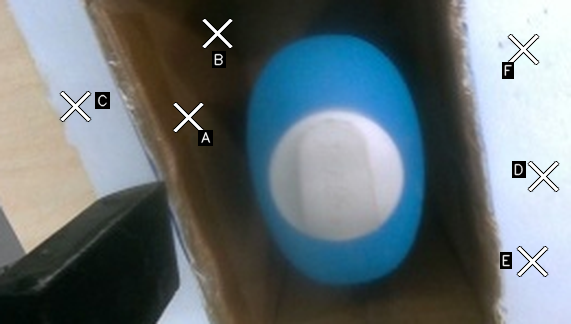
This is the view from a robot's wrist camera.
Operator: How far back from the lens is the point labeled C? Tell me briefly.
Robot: Roughly 325 mm.
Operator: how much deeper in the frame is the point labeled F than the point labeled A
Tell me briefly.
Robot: 101 mm more distance.
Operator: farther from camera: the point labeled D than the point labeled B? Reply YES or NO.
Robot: YES
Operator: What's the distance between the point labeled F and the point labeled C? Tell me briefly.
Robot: Somewhere around 285 mm.
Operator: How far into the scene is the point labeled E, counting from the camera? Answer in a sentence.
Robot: That's 310 mm.
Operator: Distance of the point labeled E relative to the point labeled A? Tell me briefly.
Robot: roughly 260 mm
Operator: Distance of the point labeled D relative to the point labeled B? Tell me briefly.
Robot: roughly 221 mm
